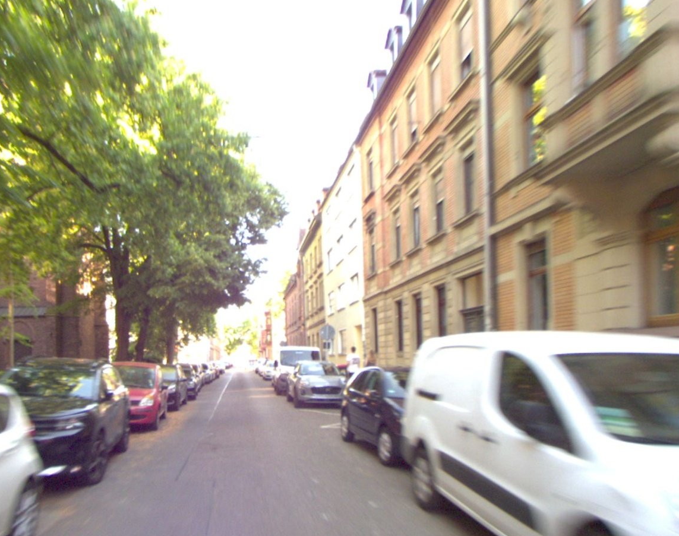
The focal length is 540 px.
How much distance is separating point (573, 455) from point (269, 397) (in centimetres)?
1998

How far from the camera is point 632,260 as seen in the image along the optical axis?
965 cm

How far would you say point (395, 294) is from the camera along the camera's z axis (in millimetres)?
22427

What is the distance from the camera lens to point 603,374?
3.95m

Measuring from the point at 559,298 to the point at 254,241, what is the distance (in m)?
20.4

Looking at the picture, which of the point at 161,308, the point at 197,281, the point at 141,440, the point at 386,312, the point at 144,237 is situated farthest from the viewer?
the point at 161,308

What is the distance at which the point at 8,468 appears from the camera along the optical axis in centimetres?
382

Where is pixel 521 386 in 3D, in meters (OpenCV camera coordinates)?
(1.28, 0.87, 4.14)

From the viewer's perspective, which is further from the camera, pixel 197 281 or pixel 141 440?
pixel 197 281

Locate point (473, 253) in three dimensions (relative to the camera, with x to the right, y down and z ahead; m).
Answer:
(3.31, -0.28, 15.21)

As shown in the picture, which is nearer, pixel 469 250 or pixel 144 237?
pixel 469 250

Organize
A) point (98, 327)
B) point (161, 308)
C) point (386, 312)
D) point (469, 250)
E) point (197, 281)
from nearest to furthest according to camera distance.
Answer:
1. point (469, 250)
2. point (386, 312)
3. point (197, 281)
4. point (161, 308)
5. point (98, 327)

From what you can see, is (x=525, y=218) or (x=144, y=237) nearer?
(x=525, y=218)

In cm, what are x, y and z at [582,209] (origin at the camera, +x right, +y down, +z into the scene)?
(377, -85, 991)

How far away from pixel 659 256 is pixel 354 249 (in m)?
20.2

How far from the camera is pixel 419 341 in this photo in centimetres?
2023

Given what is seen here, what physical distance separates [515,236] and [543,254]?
2.90ft

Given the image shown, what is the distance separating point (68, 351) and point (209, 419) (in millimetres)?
28117

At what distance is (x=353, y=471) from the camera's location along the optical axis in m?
8.03

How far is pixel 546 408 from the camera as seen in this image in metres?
3.64

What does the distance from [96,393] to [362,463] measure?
171 inches

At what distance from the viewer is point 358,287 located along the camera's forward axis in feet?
96.3

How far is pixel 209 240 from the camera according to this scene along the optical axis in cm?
2730
